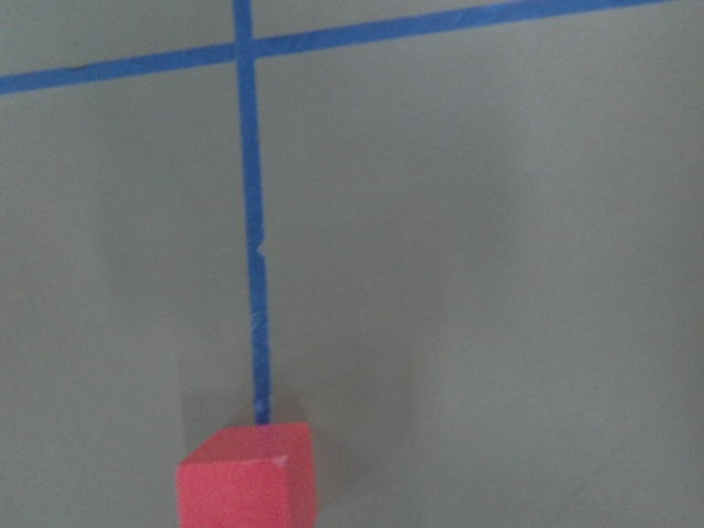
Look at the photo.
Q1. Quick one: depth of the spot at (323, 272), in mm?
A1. 265

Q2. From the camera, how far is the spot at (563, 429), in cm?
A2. 25.1

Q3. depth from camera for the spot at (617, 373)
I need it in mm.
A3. 248

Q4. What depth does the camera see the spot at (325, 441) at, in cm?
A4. 26.6

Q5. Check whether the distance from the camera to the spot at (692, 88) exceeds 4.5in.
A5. Yes

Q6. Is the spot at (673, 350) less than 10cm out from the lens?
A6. No

